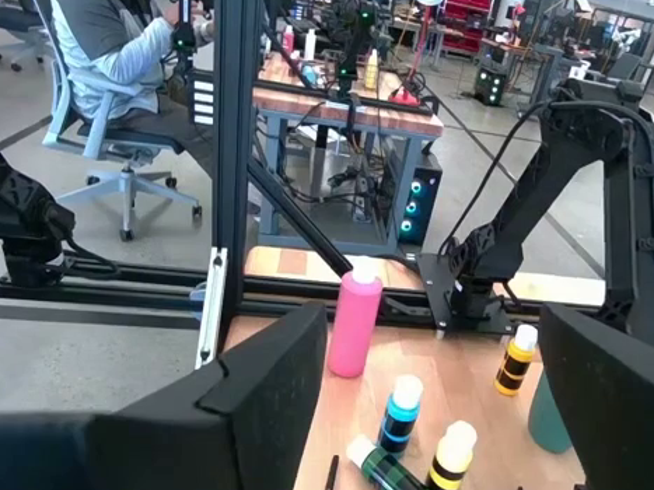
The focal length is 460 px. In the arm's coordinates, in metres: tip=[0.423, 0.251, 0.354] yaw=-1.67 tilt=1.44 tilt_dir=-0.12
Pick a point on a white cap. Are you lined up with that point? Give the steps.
White cap: pixel (408, 385)
Going straight down, the gripper lands: below the picture
Gap right in the picture ≈ 0.045 m
Gap up in the picture ≈ 0.247 m
Picture right, in the arm's axes = (cos(yaw), sin(yaw)) = (cos(-1.67), sin(-1.67)) = (-0.099, -0.995)
Picture up, in the arm's axes = (-sin(yaw), cos(yaw)) = (0.995, -0.099)
Move = gap right × picture right + gap up × picture up = 0.045 × (-0.099, -0.995) + 0.247 × (0.995, -0.099) = (0.241, -0.069) m
New position = tip + move = (0.423, 0.251) + (0.241, -0.069) = (0.664, 0.182) m
Length of the move = √(0.241² + (-0.069)²) = 0.251 m
Lined up (within 0.02 m)? 0.251 ≥ 0.02, so no
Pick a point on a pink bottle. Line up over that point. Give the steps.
Pink bottle: pixel (362, 284)
Going straight down, the gripper lands: below the picture
Gap right in the picture ≈ -0.014 m
Gap up in the picture ≈ 0.349 m
Picture right, in the arm's axes = (cos(yaw), sin(yaw)) = (cos(-1.67), sin(-1.67)) = (-0.099, -0.995)
Picture up, in the arm's axes = (-sin(yaw), cos(yaw)) = (0.995, -0.099)
Move = gap right × picture right + gap up × picture up = -0.014 × (-0.099, -0.995) + 0.349 × (0.995, -0.099) = (0.349, -0.021) m
New position = tip + move = (0.423, 0.251) + (0.349, -0.021) = (0.772, 0.230) m
Length of the move = √(0.349² + (-0.021)²) = 0.350 m
Lined up before the move (within 0.02 m)? 0.350 ≥ 0.02, so no
